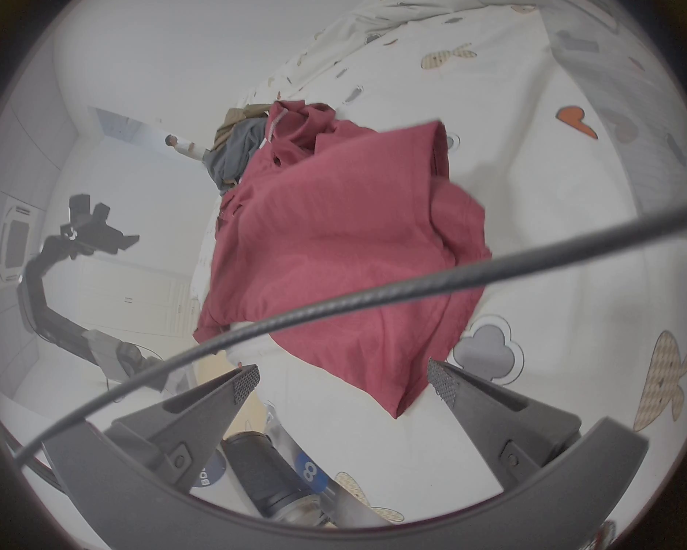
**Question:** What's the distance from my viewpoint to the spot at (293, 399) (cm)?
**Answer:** 19.0 cm.

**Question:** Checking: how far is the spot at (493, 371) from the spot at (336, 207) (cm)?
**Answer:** 14.0 cm.

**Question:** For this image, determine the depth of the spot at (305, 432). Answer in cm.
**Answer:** 16.9 cm.

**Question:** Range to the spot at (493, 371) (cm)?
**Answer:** 8.4 cm.

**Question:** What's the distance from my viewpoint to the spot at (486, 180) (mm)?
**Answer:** 106 mm.

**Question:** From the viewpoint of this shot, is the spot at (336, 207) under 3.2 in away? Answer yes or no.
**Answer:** No.

